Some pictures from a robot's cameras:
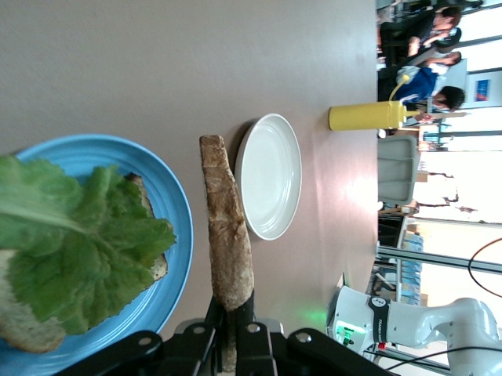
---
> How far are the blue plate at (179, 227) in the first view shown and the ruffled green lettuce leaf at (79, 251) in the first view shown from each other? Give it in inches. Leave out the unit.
4.8
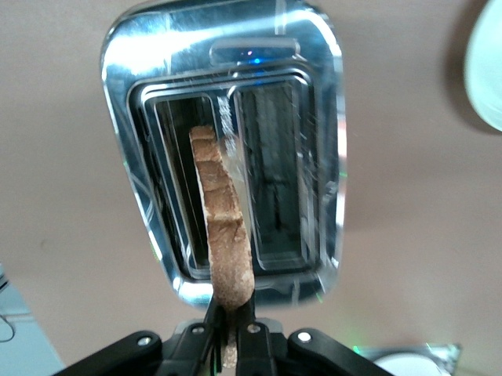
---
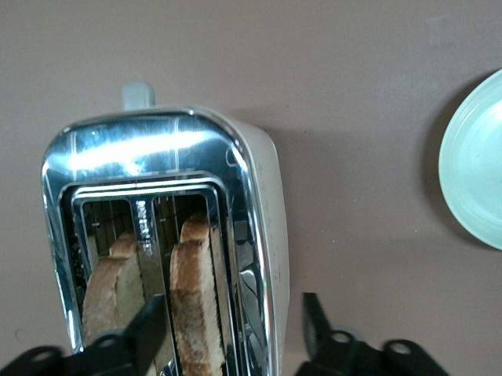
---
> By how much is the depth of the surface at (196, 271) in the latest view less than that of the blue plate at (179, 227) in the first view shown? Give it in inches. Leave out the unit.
6.3
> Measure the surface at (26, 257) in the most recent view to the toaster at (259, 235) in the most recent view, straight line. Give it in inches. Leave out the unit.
16.6
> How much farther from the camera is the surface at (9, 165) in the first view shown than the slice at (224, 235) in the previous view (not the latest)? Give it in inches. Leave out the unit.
1.4
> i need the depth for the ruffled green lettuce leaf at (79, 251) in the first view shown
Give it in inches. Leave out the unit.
8.6
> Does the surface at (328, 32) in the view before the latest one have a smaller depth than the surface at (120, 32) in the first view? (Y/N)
Y
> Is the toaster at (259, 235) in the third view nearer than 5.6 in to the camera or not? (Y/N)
N
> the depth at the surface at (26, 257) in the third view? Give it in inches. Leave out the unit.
17.3
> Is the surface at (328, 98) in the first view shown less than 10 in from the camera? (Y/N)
N
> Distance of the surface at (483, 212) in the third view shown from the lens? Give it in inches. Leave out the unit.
12.8
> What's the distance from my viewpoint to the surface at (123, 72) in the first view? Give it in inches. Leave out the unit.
11.2
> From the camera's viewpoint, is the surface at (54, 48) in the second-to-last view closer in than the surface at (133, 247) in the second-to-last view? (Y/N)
Y
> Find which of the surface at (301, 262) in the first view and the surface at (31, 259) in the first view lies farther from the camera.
surface at (301, 262) in the first view
